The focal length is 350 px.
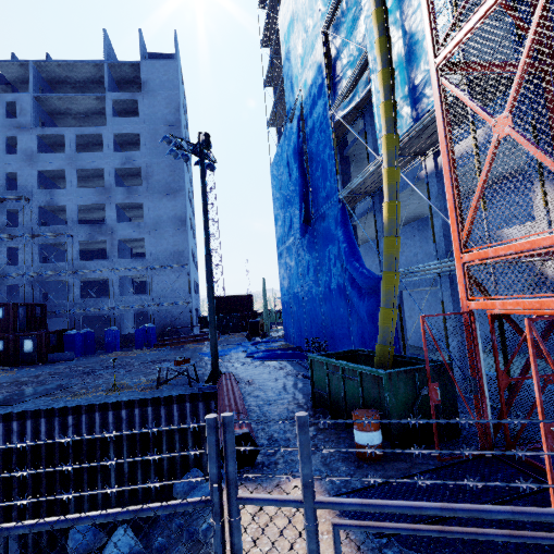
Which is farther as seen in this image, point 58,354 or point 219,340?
point 219,340

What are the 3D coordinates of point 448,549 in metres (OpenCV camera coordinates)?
(2.14, 3.42, 4.55)

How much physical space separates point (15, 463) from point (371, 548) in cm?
1403

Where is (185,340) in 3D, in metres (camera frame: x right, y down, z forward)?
(-9.00, 6.19, 33.52)

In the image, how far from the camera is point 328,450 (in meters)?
1.70

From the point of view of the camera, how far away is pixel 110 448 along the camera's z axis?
1319 centimetres

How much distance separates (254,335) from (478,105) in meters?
28.9

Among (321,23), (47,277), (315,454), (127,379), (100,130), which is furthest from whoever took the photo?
(100,130)

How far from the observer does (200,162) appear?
617 inches

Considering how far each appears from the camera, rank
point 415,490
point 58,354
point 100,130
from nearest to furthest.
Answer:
point 415,490 → point 58,354 → point 100,130

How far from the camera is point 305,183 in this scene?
2002 centimetres

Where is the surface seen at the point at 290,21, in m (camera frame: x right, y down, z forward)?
(0.77, -16.16, 22.02)

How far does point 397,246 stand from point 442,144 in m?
3.24

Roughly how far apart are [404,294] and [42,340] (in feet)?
90.9

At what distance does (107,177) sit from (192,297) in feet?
52.9

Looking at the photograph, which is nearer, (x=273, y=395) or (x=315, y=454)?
(x=315, y=454)

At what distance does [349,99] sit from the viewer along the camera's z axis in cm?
1518

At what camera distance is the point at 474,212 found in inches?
261

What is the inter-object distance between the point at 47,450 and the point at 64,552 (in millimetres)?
3596

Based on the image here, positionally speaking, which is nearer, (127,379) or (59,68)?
(127,379)

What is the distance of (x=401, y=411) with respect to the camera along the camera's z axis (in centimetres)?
766

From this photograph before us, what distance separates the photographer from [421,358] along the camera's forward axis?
904cm

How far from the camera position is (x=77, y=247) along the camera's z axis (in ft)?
117
